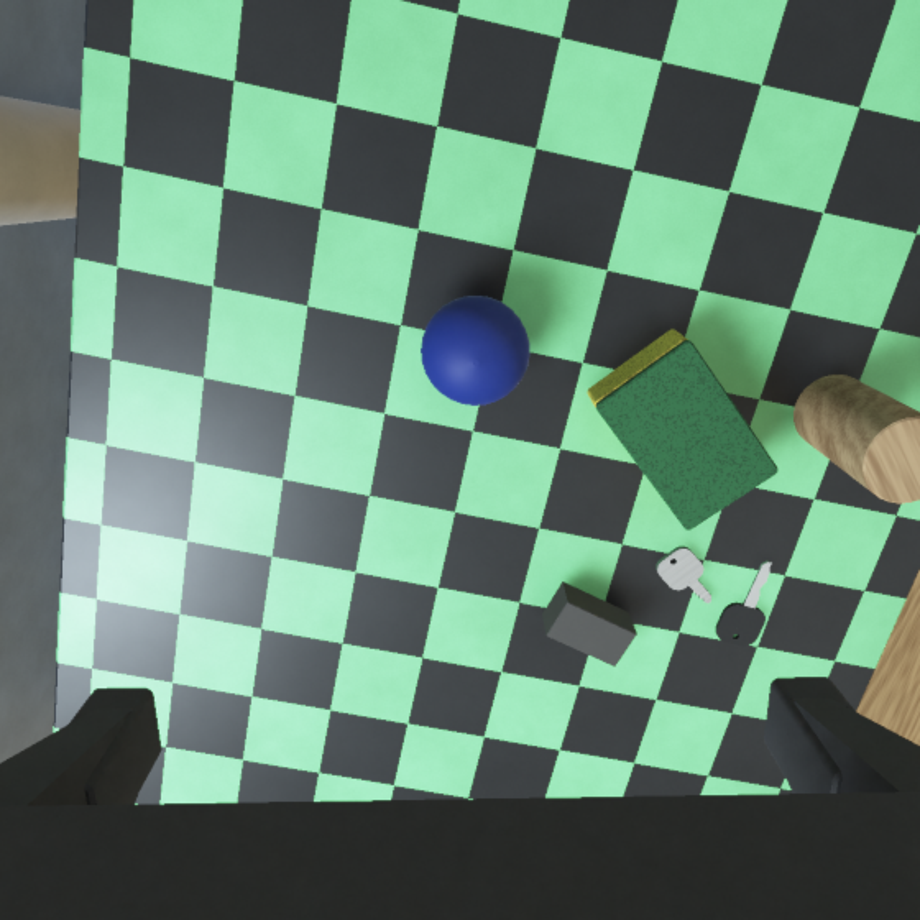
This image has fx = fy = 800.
**Question:** Say the depth of the surface at (197, 465).
**Answer:** 46.8 cm

**Question:** How far does the TCP still need to travel forward to reach the level of the sponge at (682, 429)?
**Answer:** 30.0 cm

**Question:** Compute the lateral displacement of the cylinder at (863, 434) from the center of the fingertips.
**Answer:** 19.4 cm right

**Question:** To line the hand up with the ball at (475, 350), how far left or right, and how far up or down?
**Answer:** 0.9 cm right, 1.0 cm up

